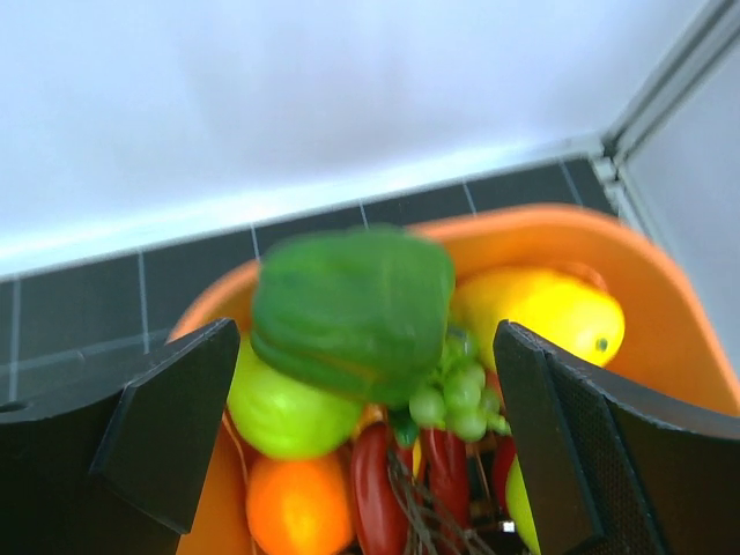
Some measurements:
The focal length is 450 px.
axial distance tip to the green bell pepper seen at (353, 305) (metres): 0.03
